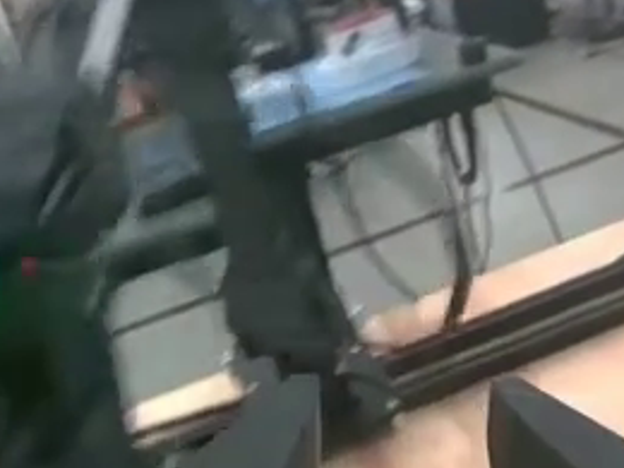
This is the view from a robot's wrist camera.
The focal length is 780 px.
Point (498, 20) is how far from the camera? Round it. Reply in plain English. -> The photo places point (498, 20) at a depth of 5.1 m.
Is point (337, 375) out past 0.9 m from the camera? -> Nope
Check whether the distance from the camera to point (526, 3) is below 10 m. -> Yep
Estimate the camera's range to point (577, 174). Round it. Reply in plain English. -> The range from the camera to point (577, 174) is 3.2 m.
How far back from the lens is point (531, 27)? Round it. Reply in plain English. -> The distance from the camera to point (531, 27) is 5.1 m.
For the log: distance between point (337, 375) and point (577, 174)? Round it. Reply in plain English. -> In the real scene, point (337, 375) and point (577, 174) are separated by 2.8 m, point to point.
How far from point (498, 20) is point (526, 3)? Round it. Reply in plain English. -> As the crow flies, point (526, 3) to point (498, 20) is 0.2 m.
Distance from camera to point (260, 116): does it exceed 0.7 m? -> Yep
